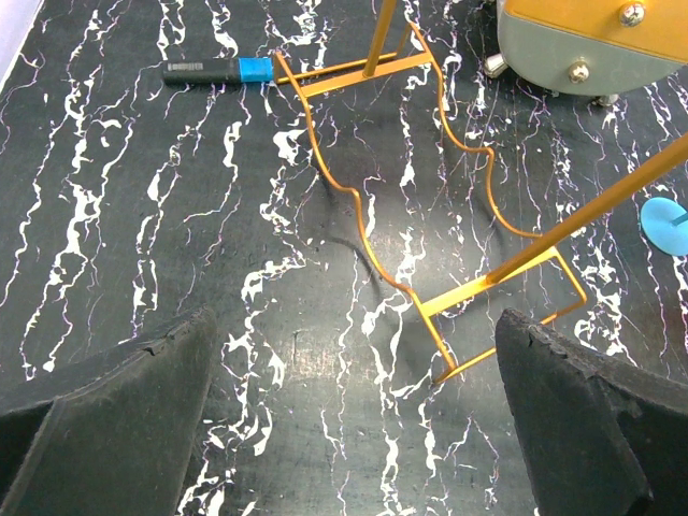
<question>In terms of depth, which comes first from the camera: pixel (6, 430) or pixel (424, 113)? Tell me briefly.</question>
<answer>Pixel (6, 430) is nearer the lens.</answer>
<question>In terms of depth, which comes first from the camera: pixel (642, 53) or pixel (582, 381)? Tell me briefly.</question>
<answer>Pixel (582, 381) is nearer the lens.</answer>
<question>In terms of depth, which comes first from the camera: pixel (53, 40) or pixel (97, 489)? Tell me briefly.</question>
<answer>Pixel (97, 489) is nearer the lens.</answer>
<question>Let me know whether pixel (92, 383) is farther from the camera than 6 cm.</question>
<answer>Yes</answer>
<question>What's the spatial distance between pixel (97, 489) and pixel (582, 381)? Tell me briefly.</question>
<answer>Approximately 9.3 cm.</answer>
